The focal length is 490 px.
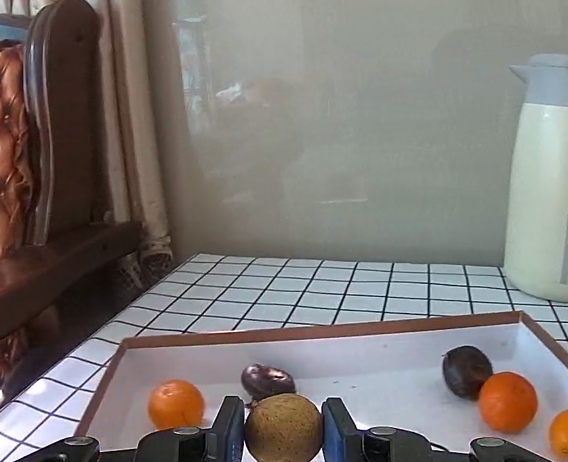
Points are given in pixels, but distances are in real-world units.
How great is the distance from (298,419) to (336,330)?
0.827ft

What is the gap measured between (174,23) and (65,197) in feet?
0.978

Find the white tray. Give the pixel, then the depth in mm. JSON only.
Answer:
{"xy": [416, 329], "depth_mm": 372}

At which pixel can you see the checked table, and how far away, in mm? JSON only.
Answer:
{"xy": [350, 292], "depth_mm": 550}

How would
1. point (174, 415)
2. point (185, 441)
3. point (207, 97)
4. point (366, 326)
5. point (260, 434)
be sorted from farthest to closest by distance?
point (207, 97), point (366, 326), point (174, 415), point (260, 434), point (185, 441)

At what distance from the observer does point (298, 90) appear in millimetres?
649

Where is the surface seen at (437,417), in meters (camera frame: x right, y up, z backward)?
(0.109, -0.129, -0.316)

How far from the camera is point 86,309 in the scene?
1.965 feet

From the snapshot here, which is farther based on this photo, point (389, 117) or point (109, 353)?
point (389, 117)

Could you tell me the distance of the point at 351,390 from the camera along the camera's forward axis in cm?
35.6

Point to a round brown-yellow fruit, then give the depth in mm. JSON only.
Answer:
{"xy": [283, 430], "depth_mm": 121}

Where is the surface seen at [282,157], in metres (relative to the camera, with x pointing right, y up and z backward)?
(-0.002, 0.102, -0.679)

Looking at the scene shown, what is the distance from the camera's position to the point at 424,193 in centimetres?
63.4

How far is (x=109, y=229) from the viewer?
0.614 meters

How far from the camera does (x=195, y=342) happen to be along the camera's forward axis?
14.45 inches

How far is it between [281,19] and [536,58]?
13.27 inches

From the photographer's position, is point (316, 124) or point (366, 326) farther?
point (316, 124)

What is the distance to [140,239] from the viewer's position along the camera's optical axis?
0.716 m

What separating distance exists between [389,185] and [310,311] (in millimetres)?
229

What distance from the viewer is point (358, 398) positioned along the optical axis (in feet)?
1.135
